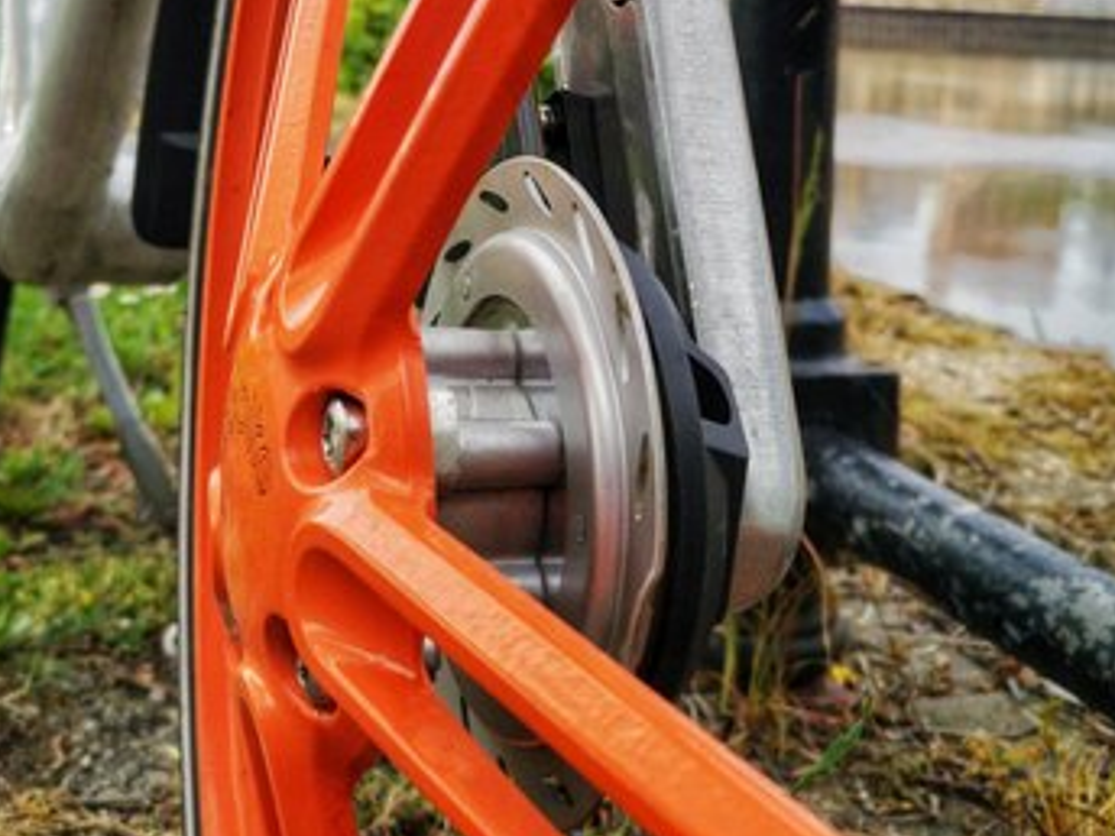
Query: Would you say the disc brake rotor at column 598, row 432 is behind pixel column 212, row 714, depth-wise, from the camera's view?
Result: Nope
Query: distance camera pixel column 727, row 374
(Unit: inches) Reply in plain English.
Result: The camera sees pixel column 727, row 374 at a depth of 21 inches.
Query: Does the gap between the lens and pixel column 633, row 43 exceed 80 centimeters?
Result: Nope
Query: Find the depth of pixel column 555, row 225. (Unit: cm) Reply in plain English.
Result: In camera coordinates, pixel column 555, row 225 has a depth of 55 centimeters.
